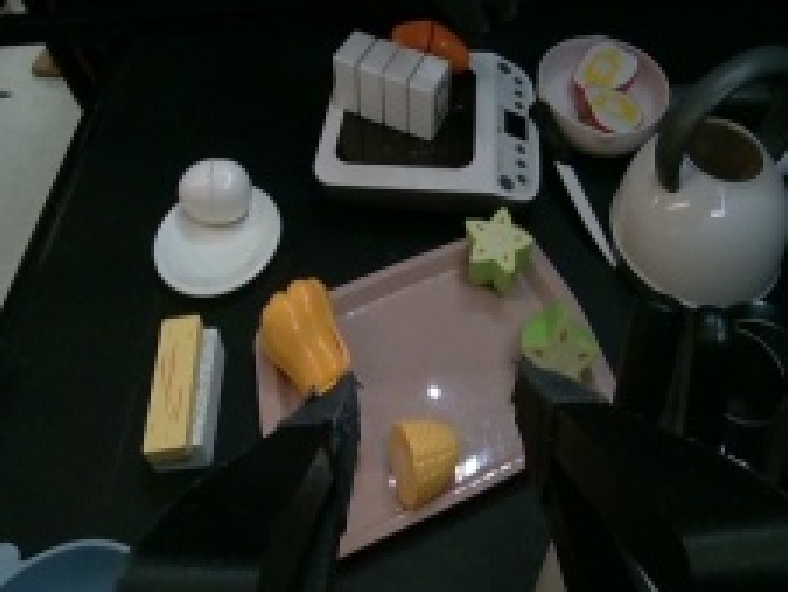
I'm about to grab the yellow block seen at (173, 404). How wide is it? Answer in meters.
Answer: 0.028
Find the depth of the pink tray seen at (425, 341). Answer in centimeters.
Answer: 39.9
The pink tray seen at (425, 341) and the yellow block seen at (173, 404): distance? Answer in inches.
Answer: 6.8
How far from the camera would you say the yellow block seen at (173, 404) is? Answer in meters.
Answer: 0.345
